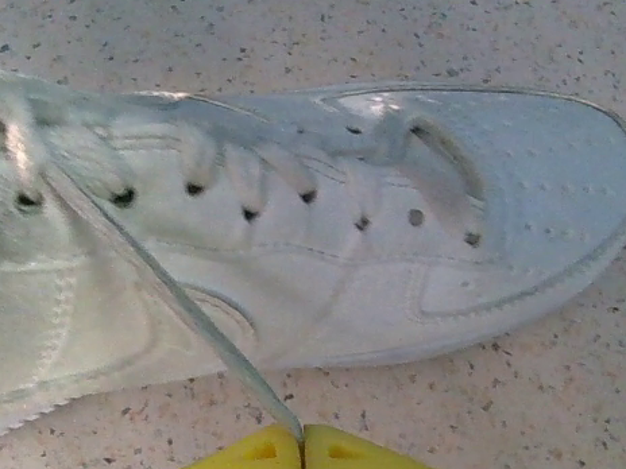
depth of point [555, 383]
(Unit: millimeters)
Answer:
186mm
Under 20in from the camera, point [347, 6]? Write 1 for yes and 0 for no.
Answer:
1
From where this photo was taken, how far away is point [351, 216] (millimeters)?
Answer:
115mm
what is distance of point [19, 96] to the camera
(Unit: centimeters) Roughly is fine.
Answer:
8cm
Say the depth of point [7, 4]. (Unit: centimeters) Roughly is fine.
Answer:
21cm
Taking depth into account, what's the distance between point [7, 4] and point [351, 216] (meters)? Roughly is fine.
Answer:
0.18m
